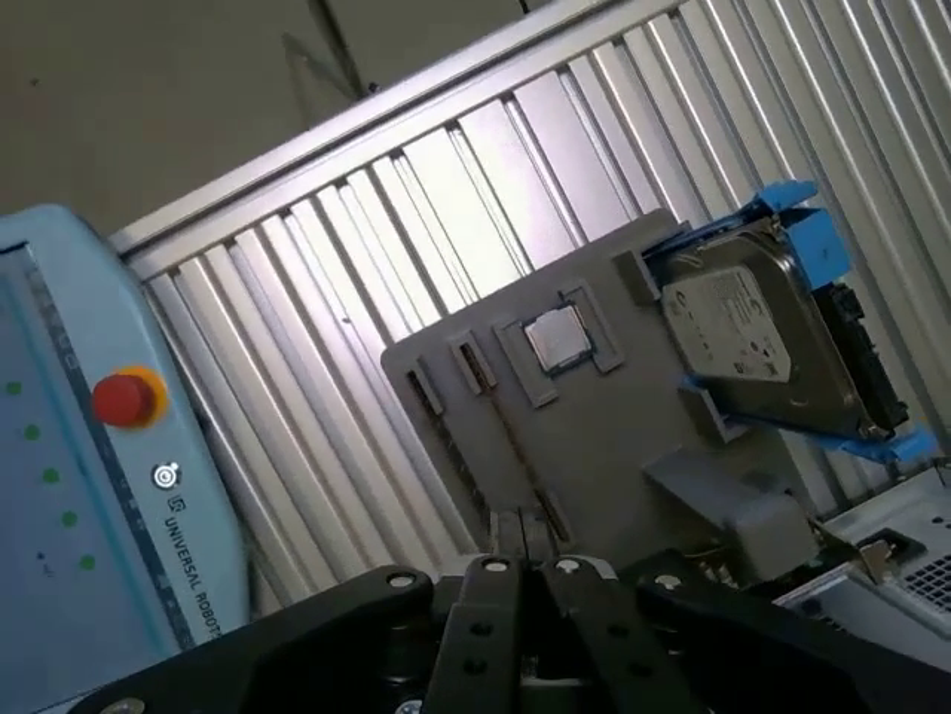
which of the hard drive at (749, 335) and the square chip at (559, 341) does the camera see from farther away the square chip
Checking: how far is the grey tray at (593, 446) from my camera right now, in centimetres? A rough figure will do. 37cm
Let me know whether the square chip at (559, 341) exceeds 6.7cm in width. nope
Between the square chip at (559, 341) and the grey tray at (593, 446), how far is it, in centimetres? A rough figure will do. 7cm
